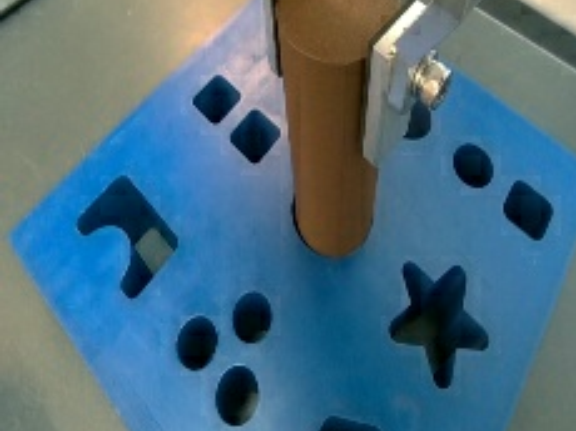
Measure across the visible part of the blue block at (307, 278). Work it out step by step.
Actual size ≈ 24.8 cm
Edges: (58, 185), (530, 362)
Size in pixels = √((530 − 58)² + (362 − 185)²) = 504 px
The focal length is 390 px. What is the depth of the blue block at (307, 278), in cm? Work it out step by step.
Depth = focal length × actual size ÷ size in pixels = 390 × 24.8 ÷ 504 = 19.2 cm
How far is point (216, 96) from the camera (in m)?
0.253
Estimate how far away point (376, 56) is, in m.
0.110
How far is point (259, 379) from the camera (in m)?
0.173
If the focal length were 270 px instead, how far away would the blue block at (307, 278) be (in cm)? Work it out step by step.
Depth = focal length × actual size ÷ size in pixels = 270 × 24.8 ÷ 504 = 13.3 cm
